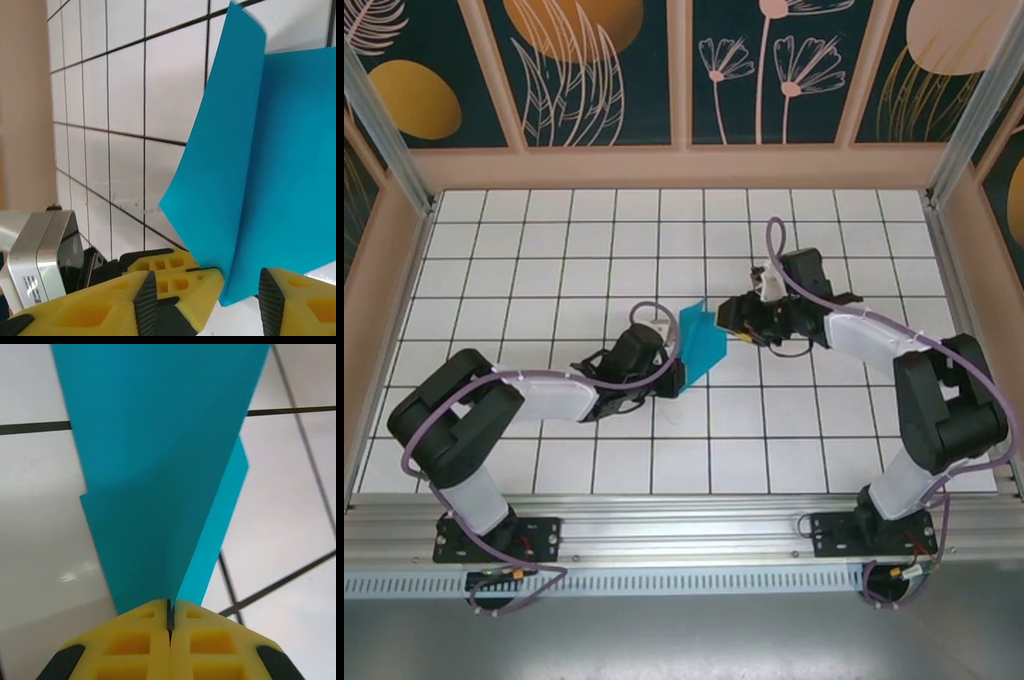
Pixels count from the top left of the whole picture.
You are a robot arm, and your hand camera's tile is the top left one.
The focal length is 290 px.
- To aim at the sheet seen at (311, 160), where should the TCP go, across and up or down? Reply in plain English.
- 6.0 cm right and 0.8 cm up should do it.
- how far till the fingertips are even with the sheet seen at (311, 160)
Reply in plain English.
- I'd say 8.4 cm.
